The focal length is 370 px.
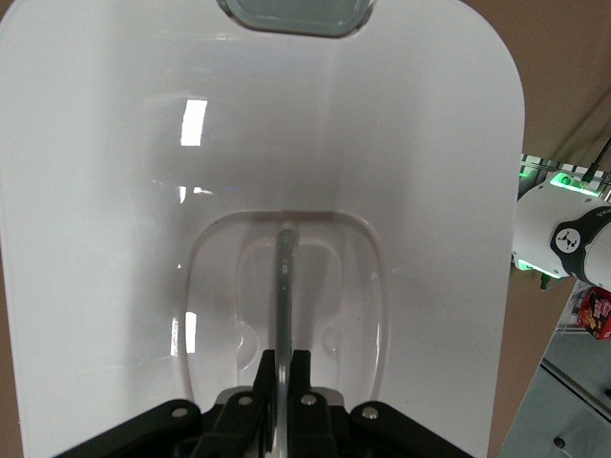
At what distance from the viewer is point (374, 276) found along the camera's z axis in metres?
0.21

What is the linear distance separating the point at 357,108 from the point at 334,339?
12.4cm

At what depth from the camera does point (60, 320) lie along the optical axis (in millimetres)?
177

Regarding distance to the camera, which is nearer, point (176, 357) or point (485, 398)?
point (176, 357)

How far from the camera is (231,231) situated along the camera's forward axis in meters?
0.19

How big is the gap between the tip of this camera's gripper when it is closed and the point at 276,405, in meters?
0.03

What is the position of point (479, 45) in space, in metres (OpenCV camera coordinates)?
(0.090, -0.099, 0.194)

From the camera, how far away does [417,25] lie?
0.19 metres

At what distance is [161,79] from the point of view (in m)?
0.17

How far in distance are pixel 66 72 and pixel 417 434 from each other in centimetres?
19.6

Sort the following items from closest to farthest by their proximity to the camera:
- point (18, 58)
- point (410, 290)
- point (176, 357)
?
1. point (18, 58)
2. point (176, 357)
3. point (410, 290)

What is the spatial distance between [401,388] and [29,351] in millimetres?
195

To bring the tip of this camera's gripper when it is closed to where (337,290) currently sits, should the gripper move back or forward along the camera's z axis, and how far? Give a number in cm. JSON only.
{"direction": "forward", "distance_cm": 3.9}

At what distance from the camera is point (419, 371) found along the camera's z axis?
217 millimetres

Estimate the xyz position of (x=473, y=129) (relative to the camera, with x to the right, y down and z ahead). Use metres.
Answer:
(0.090, -0.057, 0.202)

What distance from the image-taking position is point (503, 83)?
198 mm

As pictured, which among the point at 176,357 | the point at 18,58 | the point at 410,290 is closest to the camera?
the point at 18,58

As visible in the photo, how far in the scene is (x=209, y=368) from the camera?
7.55 inches

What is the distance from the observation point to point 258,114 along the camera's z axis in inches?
7.19

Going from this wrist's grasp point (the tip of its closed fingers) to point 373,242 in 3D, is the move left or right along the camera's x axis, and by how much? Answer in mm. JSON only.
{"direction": "right", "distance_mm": 47}

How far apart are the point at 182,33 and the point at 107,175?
75 mm

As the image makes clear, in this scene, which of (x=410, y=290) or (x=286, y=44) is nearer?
(x=286, y=44)

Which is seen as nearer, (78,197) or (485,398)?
(78,197)

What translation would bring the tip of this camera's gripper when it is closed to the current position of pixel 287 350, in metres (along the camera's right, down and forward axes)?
(0.001, -0.009, 0.002)

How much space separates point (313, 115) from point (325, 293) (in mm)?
93

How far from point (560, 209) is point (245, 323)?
1.891ft

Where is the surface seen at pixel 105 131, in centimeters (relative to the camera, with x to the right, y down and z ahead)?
(-9.6, -4.8, 17.3)
